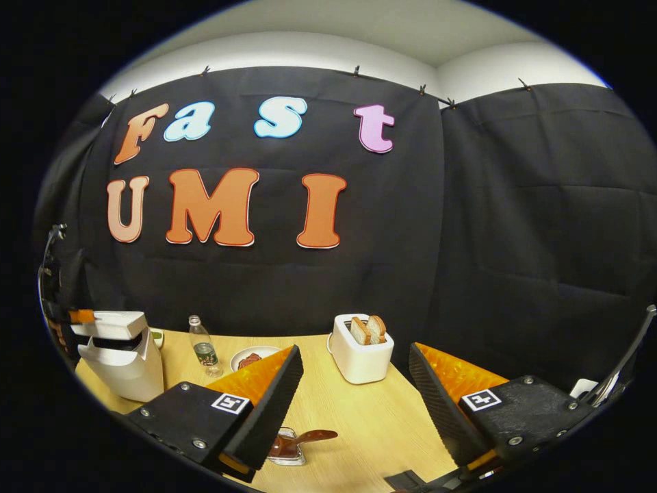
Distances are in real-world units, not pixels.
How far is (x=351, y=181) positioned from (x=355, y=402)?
83.4 cm

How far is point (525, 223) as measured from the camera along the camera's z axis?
53.2 cm

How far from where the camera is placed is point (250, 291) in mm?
783

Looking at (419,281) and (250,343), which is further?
(419,281)

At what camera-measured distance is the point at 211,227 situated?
0.713m

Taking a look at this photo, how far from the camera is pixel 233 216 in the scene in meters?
0.729

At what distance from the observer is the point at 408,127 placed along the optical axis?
2.765 feet

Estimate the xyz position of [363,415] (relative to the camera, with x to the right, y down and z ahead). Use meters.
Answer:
(0.062, 0.437, 0.348)

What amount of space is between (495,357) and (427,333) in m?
0.382

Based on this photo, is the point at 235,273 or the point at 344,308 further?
the point at 344,308

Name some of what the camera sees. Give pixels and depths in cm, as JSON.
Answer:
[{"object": "bottle", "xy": [203, 349], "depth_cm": 43.3}, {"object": "toaster", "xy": [361, 359], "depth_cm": 45.3}]

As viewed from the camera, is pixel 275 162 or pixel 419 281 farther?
pixel 419 281

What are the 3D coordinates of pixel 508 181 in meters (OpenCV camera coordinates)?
(0.687, -0.298, 0.600)

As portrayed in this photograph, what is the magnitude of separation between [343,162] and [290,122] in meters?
0.287

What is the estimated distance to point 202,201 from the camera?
688 millimetres

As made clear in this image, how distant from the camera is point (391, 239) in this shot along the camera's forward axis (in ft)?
2.909

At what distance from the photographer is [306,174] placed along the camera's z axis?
77.3cm

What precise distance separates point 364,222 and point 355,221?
0.038 meters
